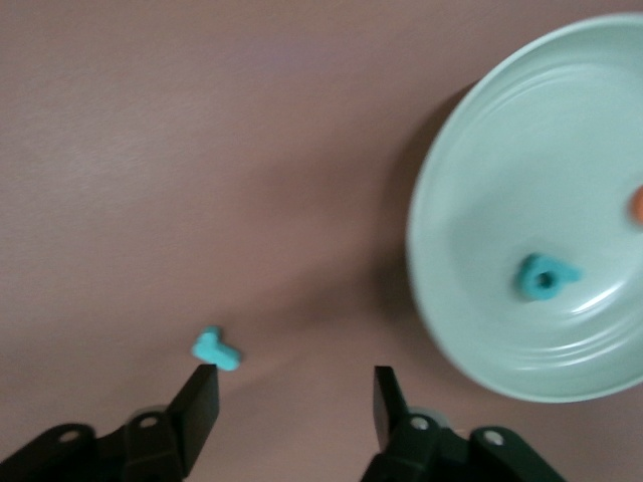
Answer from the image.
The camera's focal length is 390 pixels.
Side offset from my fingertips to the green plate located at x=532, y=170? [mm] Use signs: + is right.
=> 124
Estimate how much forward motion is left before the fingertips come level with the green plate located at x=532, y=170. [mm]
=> 55
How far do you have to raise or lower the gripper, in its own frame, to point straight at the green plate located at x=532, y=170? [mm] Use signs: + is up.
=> 93
